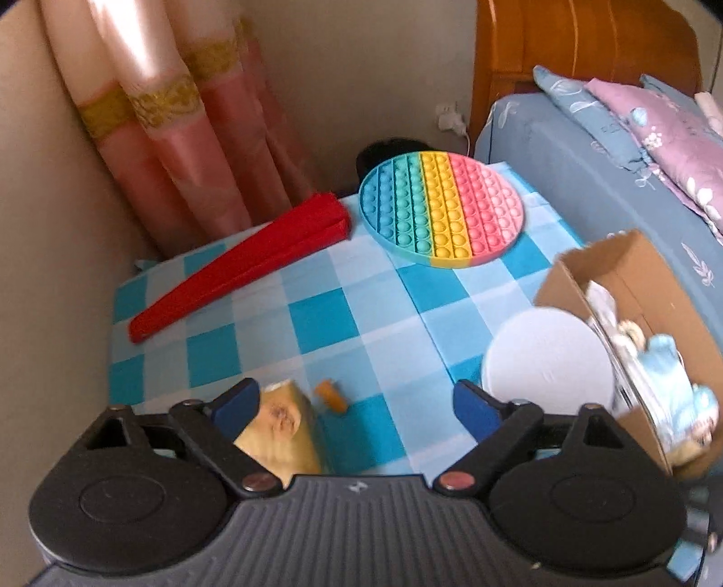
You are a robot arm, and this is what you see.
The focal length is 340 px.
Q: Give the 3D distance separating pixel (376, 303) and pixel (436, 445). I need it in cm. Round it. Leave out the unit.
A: 14
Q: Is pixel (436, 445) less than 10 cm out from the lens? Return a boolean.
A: False
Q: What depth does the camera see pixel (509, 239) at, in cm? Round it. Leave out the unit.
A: 34
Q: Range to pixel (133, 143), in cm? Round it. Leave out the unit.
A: 35
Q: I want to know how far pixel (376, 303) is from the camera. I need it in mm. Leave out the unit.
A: 315
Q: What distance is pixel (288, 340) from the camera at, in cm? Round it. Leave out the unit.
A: 30
